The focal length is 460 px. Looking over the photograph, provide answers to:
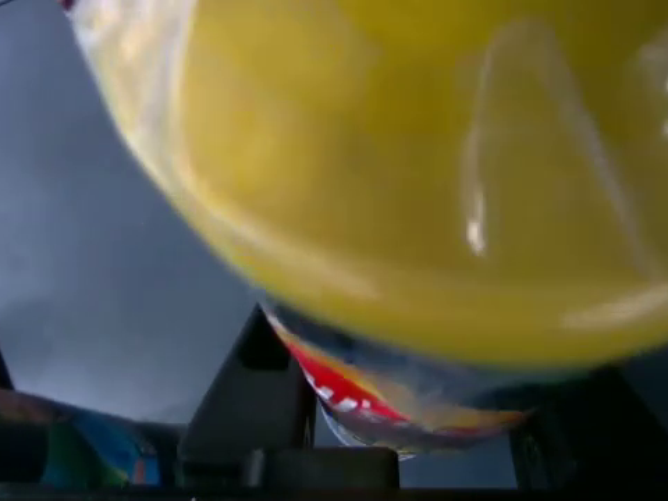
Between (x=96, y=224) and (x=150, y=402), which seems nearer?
(x=150, y=402)

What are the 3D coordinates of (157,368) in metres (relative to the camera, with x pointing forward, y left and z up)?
(0.241, 0.089, -0.060)

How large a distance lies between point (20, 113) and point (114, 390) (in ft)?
0.77

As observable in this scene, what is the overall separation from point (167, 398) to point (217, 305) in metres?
0.05

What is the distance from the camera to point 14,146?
0.33 meters

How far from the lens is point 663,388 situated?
0.21 meters

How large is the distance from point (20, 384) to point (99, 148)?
15.8 centimetres

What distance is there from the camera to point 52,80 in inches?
14.34

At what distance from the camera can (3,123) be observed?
1.130 ft

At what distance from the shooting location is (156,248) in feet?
0.91

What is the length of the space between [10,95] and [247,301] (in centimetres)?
26.3

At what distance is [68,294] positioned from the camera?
0.27 metres

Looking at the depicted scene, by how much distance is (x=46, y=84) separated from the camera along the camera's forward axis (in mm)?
362

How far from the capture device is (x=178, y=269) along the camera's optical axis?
0.27 metres

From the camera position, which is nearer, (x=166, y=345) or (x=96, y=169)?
(x=166, y=345)

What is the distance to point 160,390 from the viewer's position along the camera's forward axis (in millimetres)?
235

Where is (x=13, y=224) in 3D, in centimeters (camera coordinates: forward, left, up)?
(29.6, 19.7, 1.6)

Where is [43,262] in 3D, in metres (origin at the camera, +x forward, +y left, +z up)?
(0.280, 0.169, -0.007)

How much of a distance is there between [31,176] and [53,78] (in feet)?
0.32
